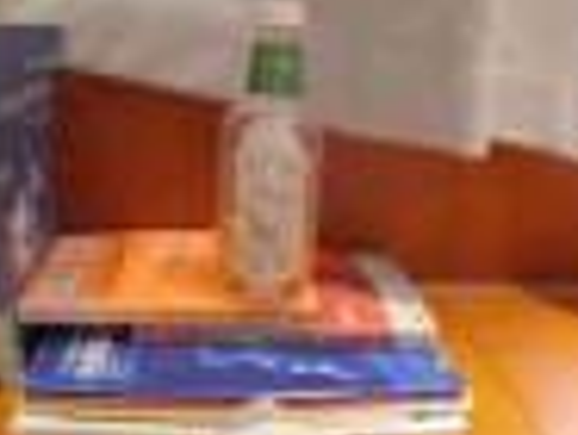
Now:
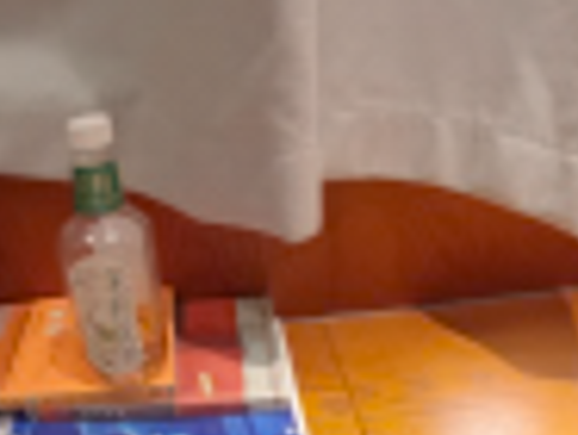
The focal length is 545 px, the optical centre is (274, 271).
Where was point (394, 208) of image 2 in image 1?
[510, 177]
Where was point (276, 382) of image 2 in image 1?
[420, 318]
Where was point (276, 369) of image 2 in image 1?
[416, 309]
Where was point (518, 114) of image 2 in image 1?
out of view
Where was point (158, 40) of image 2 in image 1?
out of view
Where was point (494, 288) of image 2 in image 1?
out of view
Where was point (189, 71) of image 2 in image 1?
out of view
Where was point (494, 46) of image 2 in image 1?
out of view
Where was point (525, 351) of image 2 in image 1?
out of view
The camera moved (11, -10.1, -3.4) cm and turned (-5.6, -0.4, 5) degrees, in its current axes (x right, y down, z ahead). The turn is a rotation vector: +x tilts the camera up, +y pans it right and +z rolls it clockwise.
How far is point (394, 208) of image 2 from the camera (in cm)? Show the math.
Match in image 1: (510, 177)
Lens distortion: too large to triangulate
Depth by eye ≈ 52.6 cm
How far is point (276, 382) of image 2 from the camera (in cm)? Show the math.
Match in image 1: (420, 318)
Lens distortion: small
Without the rotation = (420, 318) rotated by (5.6, 0.4, -5) degrees = (425, 252)
Shift in x = 425 − 276 = 149 px
Pixels from centre = 425 − 274 = 151 px
Depth = (focal length × move right − pixels from centre × move ahead) ÷ shift = (545 × 11 − 151 × (-3.4)) ÷ 149 = (5995 − (-513.4)) ÷ 149 = 6508.4 ÷ 149 = 43.7 cm
